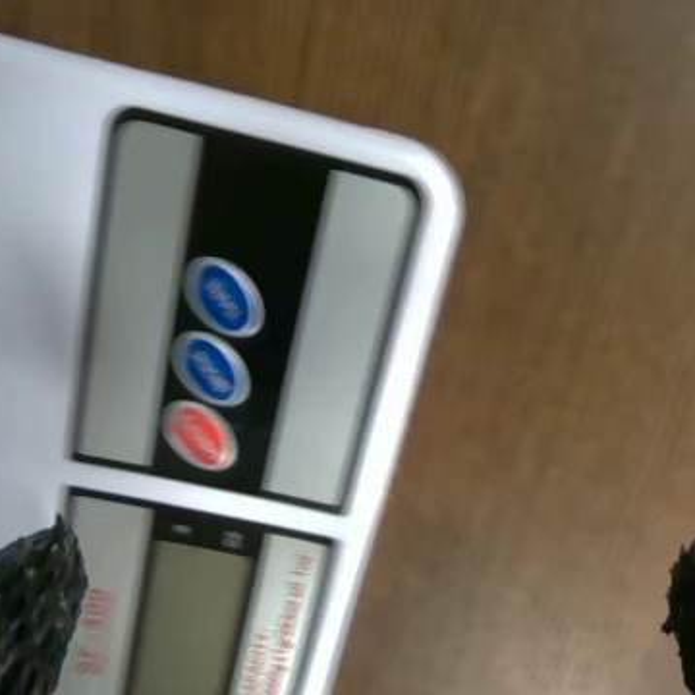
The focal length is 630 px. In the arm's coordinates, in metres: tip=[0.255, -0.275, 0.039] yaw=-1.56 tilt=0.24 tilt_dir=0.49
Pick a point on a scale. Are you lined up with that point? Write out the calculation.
Scale: at (111, 259)
Spot straight below the gripper: (409, 450)
Gap right in the image ≈ -0.054 m
Gap up in the image ≈ 0.044 m
Image right, in the arm's axes = (cos(yaw), sin(yaw)) = (cos(-1.56), sin(-1.56)) = (0.011, -1.000)
Image up, in the arm's axes = (-sin(yaw), cos(yaw)) = (1.000, 0.011)
Move = gap right × image right + gap up × image up = -0.054 × (0.011, -1.000) + 0.044 × (1.000, 0.011) = (0.043, 0.054) m
Target = tip + move = (0.255, -0.275) + (0.043, 0.054) = (0.298, -0.221) m
Distance to move = √(0.043² + 0.054²) = 0.069 m
Lined up (within 0.02 m)? 0.069 ≥ 0.02, so no
